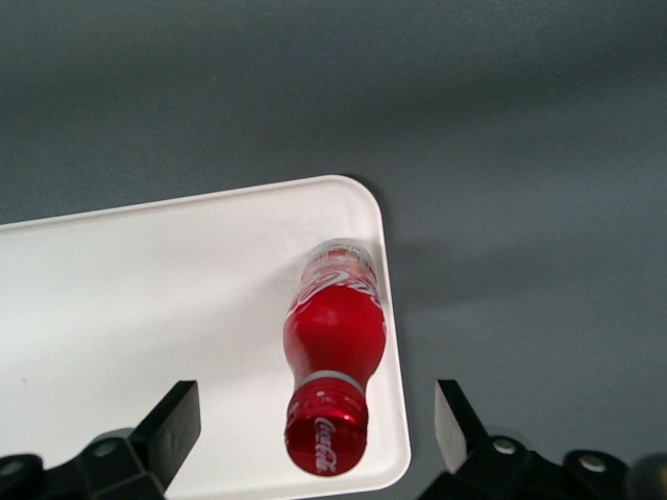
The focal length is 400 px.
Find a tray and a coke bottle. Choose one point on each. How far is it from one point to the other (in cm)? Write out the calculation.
Tray: at (156, 293), depth ≈ 30.4 cm
Coke bottle: at (334, 333), depth ≈ 17.3 cm
Gap across the image ≈ 13.6 cm
Depth gap = 30.4 - 17.3 = 13.1 cm
Straight-line distance = sqrt(gap across the image^2 + depth gap^2) = sqrt(13.6^2 + 13.1^2) = 18.9 cm
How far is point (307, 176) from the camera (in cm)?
28.7
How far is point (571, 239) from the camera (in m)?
0.299
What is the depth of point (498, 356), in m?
0.321
